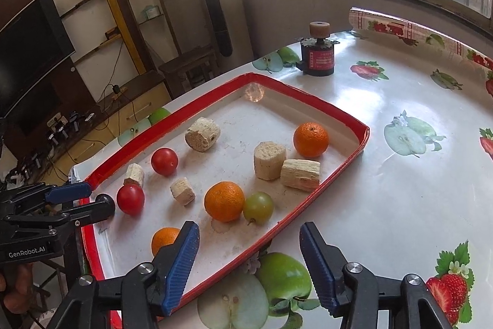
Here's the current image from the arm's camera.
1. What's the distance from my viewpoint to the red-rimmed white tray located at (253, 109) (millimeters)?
~292 mm
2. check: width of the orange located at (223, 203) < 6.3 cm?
yes
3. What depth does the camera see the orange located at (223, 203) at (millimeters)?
~174 mm
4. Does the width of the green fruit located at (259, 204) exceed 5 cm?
no
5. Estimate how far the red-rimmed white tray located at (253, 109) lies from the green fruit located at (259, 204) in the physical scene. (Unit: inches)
~6.4 in
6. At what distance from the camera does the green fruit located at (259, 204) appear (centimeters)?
~17.3 cm
